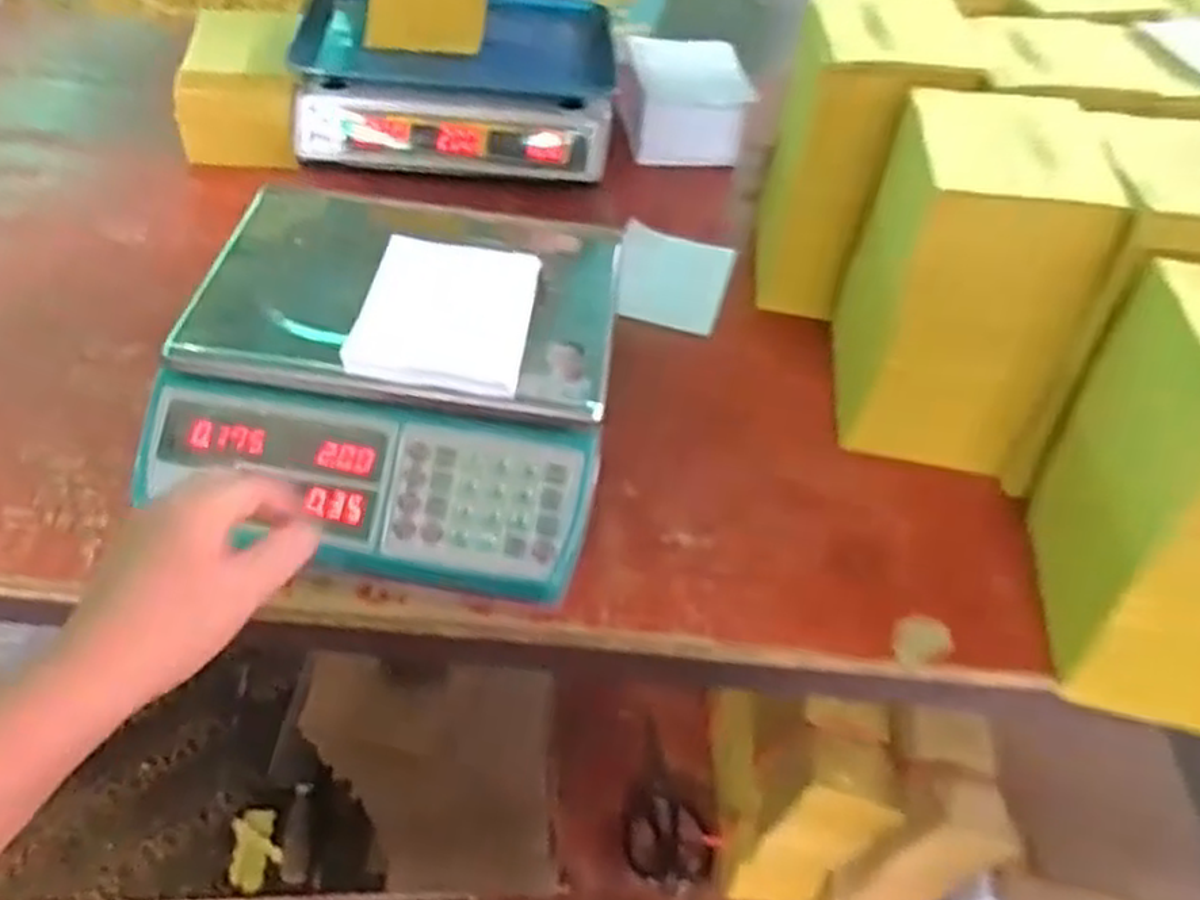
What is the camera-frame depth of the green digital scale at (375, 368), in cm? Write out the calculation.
Edge pixels: (161, 347), (600, 419)
Physical size across the view ≈ 31.7 cm
Apparent size = sqrt((600 - 161)^2 + (419 - 347)^2) = 445 px
Focal length ≈ 960 px
Depth = focal length * physical size / apparent size = 960 * 31.7 / 445 = 68.4 cm
